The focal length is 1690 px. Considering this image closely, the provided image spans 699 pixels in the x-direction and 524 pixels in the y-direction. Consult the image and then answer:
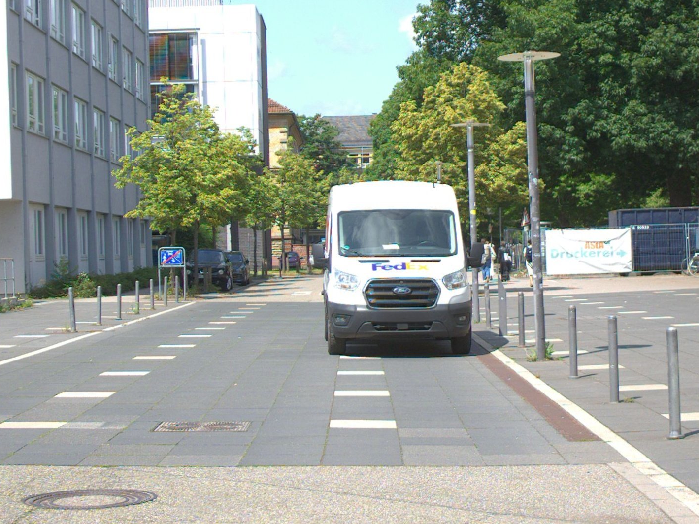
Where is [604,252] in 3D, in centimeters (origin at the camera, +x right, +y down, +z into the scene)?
(1000, -36, 6639)

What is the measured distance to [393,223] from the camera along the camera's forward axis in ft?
81.7

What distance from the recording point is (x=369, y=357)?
22.6 m

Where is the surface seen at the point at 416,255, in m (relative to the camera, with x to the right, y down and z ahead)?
(0.91, -0.08, 23.10)

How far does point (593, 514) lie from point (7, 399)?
28.0 feet

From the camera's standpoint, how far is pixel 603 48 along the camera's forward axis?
7043 centimetres

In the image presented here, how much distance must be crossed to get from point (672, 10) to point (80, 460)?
5994 cm

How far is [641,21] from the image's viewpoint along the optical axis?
6920cm

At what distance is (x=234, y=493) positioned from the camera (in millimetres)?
10221

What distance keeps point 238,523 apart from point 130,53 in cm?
6863

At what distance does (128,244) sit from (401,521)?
6671 centimetres

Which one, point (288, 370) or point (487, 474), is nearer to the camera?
point (487, 474)

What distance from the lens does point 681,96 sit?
230 feet

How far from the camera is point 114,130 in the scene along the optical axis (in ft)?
231

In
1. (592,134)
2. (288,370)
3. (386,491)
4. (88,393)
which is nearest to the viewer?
(386,491)

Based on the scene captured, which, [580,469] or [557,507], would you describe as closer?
[557,507]

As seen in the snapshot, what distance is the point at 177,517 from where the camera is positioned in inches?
368

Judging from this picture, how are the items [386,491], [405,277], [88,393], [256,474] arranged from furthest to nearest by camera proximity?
[405,277] > [88,393] > [256,474] > [386,491]

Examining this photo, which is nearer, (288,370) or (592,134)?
(288,370)

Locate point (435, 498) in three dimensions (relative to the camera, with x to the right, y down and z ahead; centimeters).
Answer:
(51, 140, 1006)

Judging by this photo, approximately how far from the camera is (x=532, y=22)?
227ft

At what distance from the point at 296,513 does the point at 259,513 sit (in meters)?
0.22

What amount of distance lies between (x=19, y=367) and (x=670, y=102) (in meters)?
53.2
